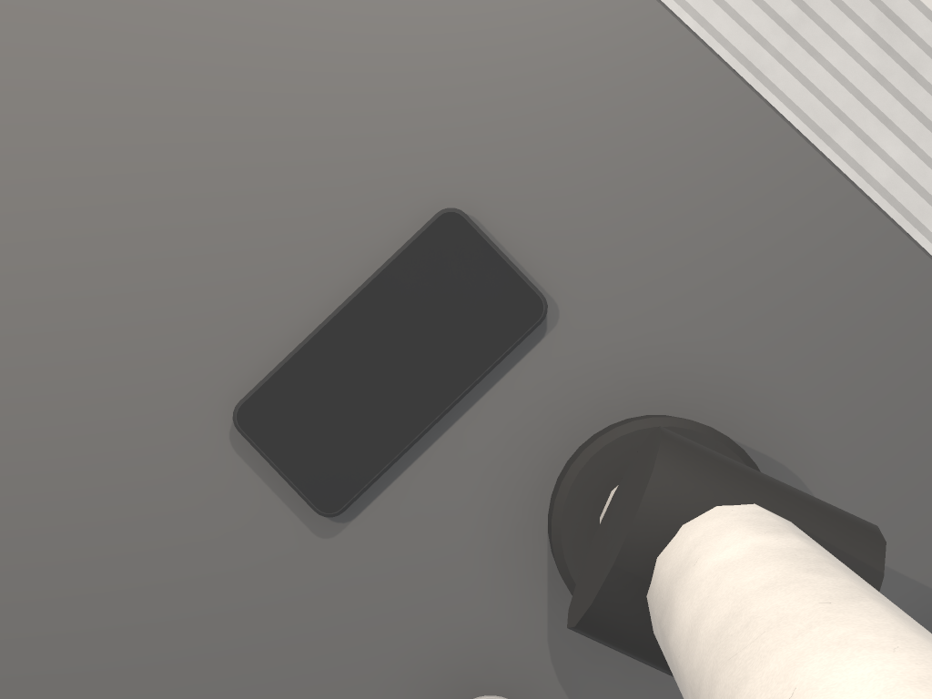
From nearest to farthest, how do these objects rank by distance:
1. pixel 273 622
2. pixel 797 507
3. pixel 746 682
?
pixel 746 682 → pixel 797 507 → pixel 273 622

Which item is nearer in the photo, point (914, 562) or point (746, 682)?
point (746, 682)

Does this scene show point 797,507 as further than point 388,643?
No

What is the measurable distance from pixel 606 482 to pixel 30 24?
1.098 ft

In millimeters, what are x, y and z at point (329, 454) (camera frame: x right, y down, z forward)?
(-61, 47, 695)

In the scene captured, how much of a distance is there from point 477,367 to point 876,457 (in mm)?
187

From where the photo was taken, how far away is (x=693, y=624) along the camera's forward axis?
39.5 centimetres

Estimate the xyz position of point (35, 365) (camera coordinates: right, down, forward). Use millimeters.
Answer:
(-197, 7, 703)

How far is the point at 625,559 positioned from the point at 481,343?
0.738 feet

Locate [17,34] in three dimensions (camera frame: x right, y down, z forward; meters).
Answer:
(-0.205, -0.144, 0.705)

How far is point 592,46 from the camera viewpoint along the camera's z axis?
70.6 cm

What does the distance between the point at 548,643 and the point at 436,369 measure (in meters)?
0.136

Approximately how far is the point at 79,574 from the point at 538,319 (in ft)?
0.785

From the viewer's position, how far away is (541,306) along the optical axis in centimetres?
69.6

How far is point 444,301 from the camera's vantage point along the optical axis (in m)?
0.696

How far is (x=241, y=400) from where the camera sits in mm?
696

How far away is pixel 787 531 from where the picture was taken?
44.3 cm

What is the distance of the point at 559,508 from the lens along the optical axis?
0.670 m

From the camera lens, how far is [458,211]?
2.286 ft

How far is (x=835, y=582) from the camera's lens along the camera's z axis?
36.5 centimetres

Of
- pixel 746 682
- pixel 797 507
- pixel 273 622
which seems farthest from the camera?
pixel 273 622
